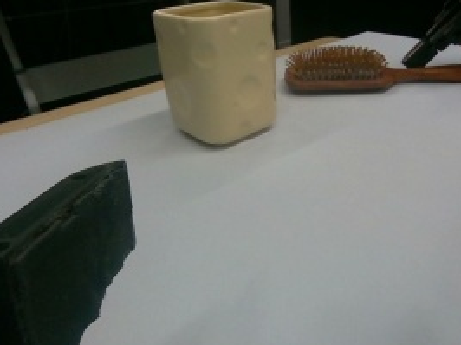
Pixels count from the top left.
The breadth of the cream-coloured container is about 9.6 centimetres.
The brush lies at roughly 43.3 centimetres from the camera.
